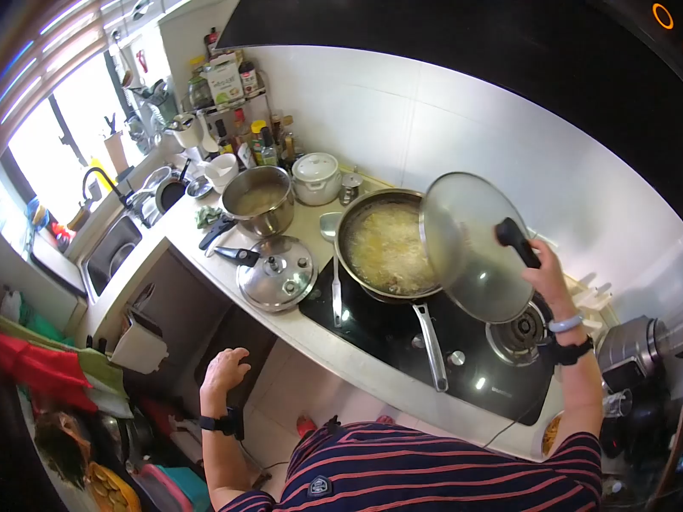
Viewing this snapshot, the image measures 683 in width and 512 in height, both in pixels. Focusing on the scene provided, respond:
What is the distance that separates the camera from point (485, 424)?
48.7 centimetres

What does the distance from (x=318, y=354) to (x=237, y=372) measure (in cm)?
23.4

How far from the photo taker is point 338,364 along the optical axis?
606 mm

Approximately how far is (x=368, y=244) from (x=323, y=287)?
169 mm

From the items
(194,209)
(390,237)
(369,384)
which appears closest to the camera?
(369,384)

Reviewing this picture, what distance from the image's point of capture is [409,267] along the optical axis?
0.630 m

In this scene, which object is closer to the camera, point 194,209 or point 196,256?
point 196,256

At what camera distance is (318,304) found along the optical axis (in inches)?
27.15

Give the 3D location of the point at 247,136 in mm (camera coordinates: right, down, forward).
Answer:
(-358, -442, 864)

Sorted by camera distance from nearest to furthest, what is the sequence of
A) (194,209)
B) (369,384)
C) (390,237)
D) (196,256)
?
(369,384) < (390,237) < (196,256) < (194,209)

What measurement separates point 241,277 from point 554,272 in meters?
0.761

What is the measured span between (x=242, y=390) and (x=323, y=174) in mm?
1133

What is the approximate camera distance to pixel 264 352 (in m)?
1.294

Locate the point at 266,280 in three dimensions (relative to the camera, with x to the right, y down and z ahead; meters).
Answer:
(-0.242, 0.080, 0.824)

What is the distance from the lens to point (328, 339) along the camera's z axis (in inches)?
25.46

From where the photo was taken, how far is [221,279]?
74.9 cm

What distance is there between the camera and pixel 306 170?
0.812 metres

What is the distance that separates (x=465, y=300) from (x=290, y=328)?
440mm

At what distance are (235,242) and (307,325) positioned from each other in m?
0.376

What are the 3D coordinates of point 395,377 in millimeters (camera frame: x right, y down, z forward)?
(127, 296, 577)

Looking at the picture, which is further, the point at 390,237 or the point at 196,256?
the point at 196,256

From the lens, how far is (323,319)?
2.207 ft
